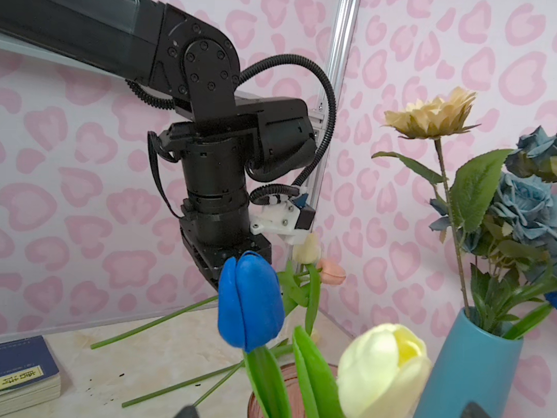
[request] If a divider is placed between the blue tulip near (249,298) and the blue vase near (477,358), on which side of it in the image does the blue vase near (477,358) end up, left or right?
[reply] Right.
[request] Which side of the blue tulip near (249,298), left or right in the camera view, faces away from the blue vase near (477,358)?
[reply] Left.
